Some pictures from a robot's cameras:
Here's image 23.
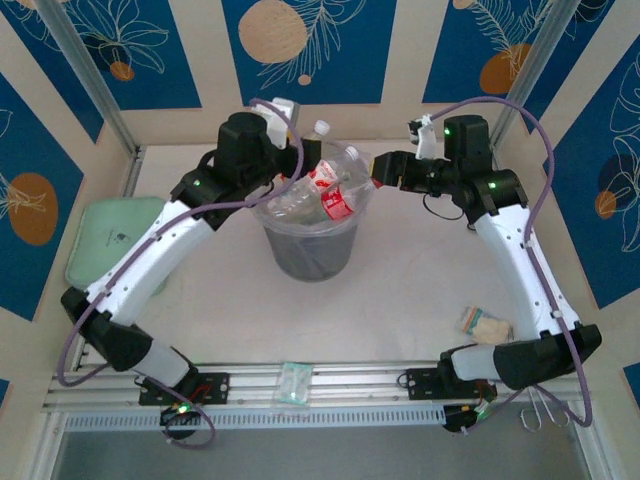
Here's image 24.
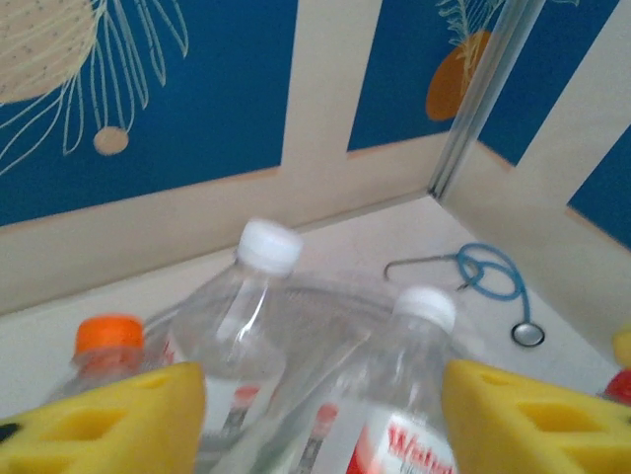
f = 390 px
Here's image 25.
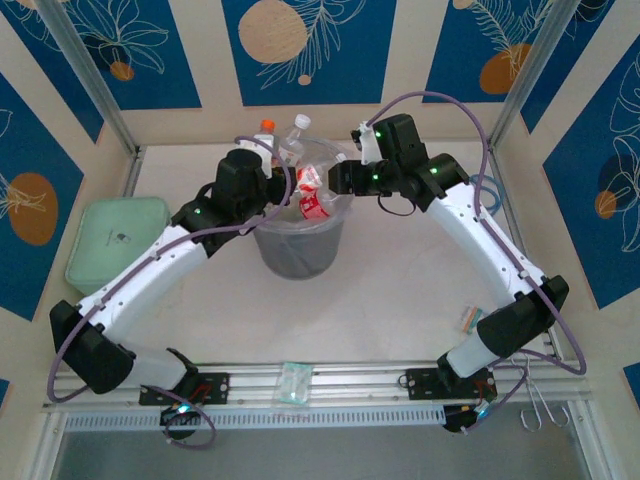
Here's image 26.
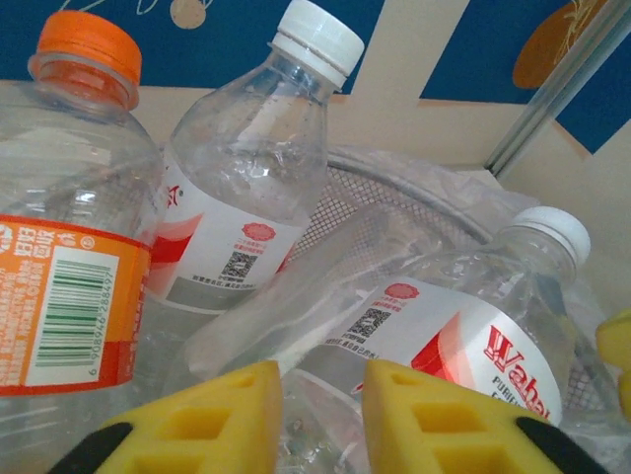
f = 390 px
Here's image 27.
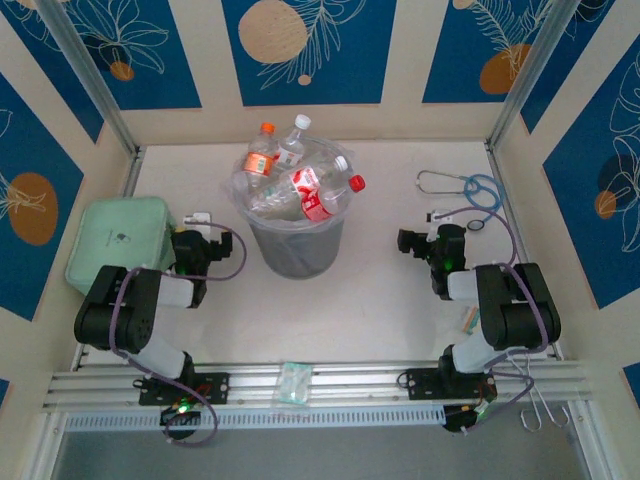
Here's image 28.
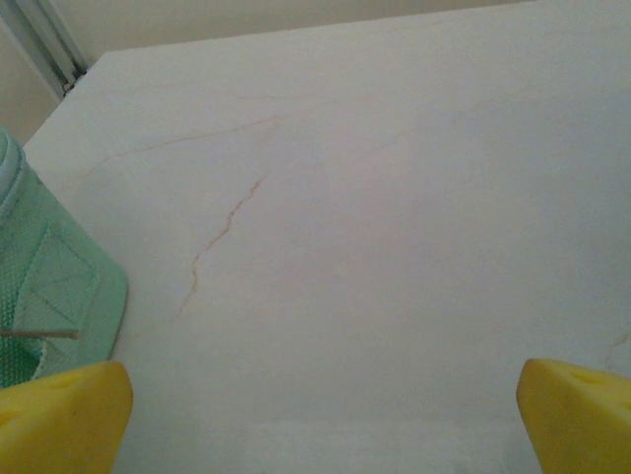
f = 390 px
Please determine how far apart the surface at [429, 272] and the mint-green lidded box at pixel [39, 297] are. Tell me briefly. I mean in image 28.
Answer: Somewhere around 15.3 cm.
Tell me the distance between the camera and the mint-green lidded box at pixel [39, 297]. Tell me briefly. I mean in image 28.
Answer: It's about 12.4 cm away.
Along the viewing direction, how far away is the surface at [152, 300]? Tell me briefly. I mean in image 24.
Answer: Somewhere near 55.0 cm.
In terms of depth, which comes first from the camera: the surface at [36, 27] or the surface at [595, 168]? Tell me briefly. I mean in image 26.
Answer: the surface at [36, 27]
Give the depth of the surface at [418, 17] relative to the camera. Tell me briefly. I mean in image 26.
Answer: Its depth is about 49.5 cm.
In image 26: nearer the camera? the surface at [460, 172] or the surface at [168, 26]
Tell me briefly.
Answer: Closer: the surface at [168, 26]
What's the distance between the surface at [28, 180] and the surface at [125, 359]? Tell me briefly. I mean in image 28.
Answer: I get 8.6 cm.
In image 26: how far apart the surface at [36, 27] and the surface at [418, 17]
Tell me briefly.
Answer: They're about 42.7 cm apart.
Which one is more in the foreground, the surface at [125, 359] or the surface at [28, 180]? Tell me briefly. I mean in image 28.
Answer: the surface at [28, 180]
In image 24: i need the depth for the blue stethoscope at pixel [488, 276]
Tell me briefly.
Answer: About 68.0 cm.
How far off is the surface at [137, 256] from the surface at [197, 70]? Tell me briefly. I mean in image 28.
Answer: roughly 21.2 cm
